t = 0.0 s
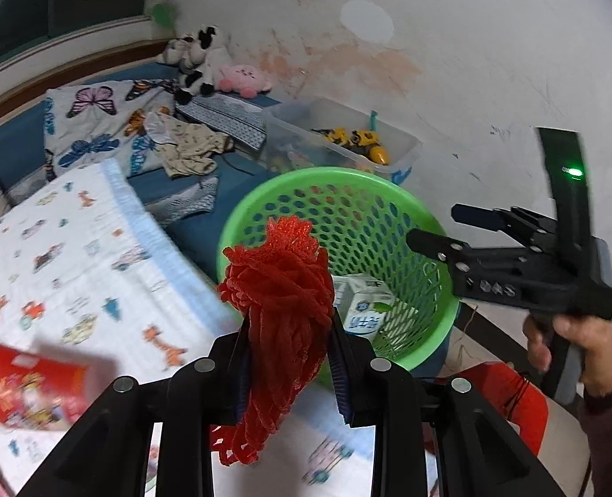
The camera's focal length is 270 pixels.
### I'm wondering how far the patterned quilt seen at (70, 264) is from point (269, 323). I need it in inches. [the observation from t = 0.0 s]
12.1 inches.

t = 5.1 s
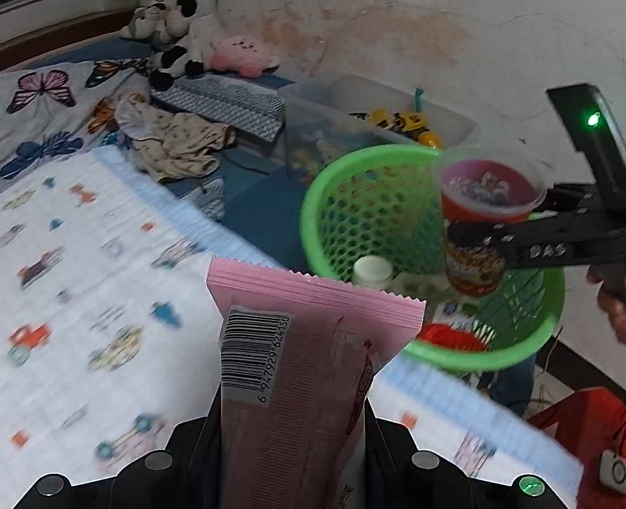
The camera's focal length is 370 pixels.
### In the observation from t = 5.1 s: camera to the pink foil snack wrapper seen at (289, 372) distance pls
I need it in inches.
3.7 inches.

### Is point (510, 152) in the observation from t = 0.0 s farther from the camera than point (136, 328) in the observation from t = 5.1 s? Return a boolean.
True

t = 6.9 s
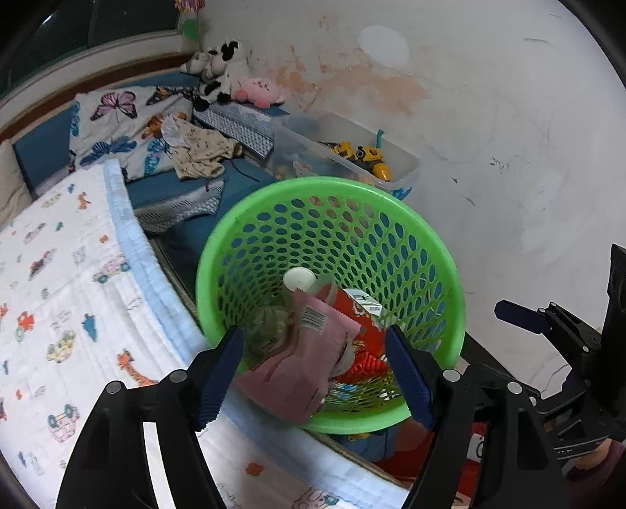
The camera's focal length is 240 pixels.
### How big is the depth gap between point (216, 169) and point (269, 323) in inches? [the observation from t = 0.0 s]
32.0 inches.

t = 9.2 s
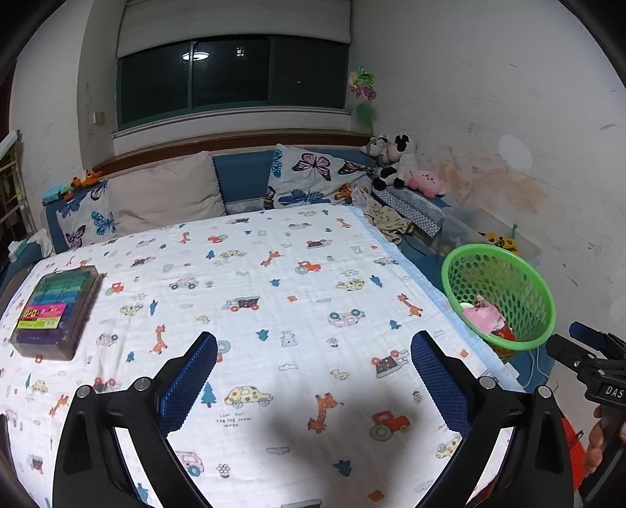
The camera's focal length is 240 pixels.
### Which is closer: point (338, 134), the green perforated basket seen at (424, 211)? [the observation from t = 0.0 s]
The green perforated basket seen at (424, 211).

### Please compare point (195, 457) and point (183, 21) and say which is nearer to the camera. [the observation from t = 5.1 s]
Point (195, 457).

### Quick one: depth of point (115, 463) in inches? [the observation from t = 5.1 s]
6.7 inches.

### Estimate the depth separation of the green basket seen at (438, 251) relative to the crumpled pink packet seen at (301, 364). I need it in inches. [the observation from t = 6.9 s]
3.6 inches.

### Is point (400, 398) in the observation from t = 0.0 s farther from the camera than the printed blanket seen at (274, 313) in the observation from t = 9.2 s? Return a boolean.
False

